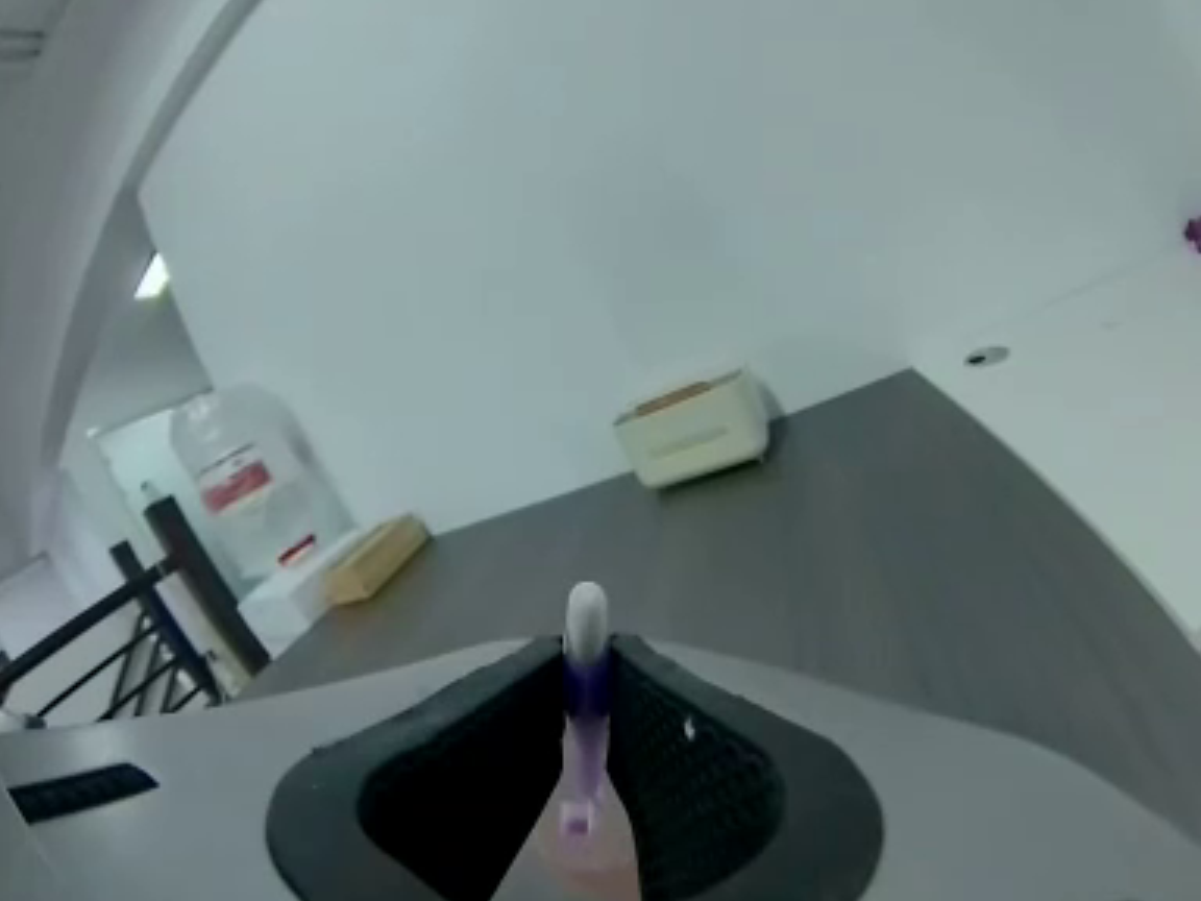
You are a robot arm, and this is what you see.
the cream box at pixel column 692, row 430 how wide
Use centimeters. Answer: 12.0 centimeters
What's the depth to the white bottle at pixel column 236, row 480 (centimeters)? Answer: 80.5 centimeters
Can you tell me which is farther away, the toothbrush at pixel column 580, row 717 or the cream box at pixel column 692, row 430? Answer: the cream box
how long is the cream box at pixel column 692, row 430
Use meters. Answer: 0.194 meters
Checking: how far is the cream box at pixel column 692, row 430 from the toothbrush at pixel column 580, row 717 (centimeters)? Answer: 49.5 centimeters
